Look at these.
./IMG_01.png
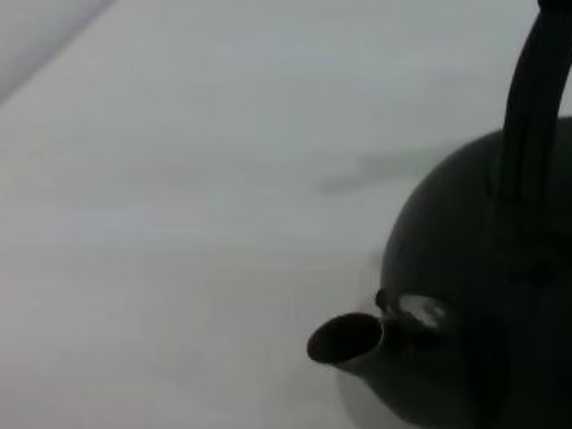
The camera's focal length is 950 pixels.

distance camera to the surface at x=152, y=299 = 0.398 meters.
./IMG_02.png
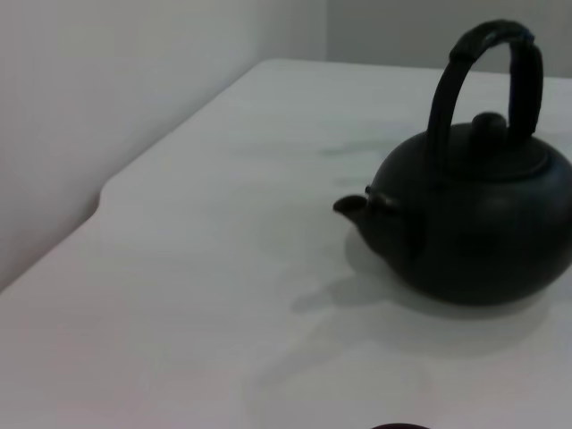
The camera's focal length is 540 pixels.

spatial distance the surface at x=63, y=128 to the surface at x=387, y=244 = 0.301 meters.
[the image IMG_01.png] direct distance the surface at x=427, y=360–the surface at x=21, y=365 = 0.182 meters.
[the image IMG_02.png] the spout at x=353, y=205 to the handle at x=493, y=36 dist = 0.123 meters.
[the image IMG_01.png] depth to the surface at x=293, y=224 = 0.437 meters.
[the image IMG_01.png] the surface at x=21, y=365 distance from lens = 0.369 meters.
